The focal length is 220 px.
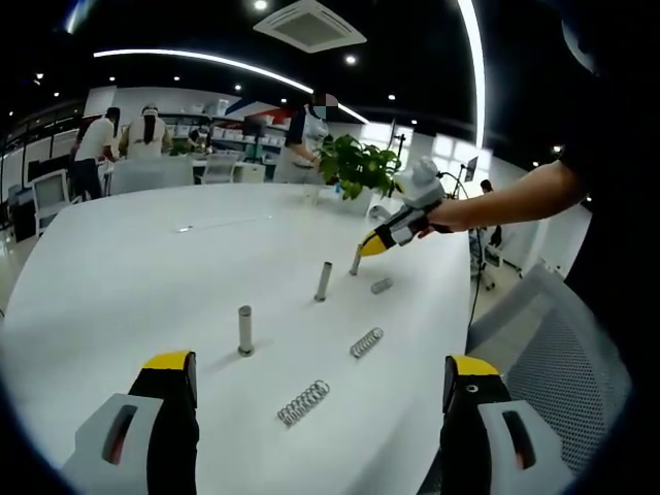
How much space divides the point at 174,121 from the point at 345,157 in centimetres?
473.1

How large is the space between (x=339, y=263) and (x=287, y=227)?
212mm

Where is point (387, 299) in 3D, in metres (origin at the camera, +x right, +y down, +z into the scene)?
(0.101, 0.073, 0.347)

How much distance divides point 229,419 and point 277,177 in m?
1.684

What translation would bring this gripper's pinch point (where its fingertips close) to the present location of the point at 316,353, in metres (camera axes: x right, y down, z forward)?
(-0.015, 0.047, 0.104)

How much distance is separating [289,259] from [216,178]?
288.5cm

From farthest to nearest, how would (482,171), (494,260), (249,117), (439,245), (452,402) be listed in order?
(482,171)
(249,117)
(494,260)
(439,245)
(452,402)

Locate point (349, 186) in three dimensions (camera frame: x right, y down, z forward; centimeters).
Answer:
(8.9, -27.3, 82.6)

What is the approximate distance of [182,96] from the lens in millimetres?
2970

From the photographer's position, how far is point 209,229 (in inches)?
18.19

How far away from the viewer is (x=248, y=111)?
168.22 inches

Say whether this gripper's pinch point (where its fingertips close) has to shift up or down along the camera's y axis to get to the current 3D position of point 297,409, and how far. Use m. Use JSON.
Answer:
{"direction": "down", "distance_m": 0.070}

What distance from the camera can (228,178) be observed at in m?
2.771

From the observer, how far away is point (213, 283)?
0.288 m

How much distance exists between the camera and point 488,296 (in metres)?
2.347

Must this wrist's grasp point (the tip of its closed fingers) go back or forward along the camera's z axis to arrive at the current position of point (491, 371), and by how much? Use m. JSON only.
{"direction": "back", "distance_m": 0.045}

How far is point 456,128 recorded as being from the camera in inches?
144.81

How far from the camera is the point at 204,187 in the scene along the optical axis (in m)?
0.921

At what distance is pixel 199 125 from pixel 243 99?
1291mm

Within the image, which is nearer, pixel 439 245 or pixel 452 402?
pixel 452 402

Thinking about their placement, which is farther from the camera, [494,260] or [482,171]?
[482,171]

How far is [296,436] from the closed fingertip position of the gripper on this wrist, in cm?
8.9

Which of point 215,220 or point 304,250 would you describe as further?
point 215,220

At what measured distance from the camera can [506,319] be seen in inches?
9.79

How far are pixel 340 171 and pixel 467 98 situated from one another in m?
3.891

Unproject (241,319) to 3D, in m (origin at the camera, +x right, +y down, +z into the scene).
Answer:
(-0.073, 0.055, 0.174)

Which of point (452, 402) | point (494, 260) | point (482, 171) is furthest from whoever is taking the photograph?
point (482, 171)
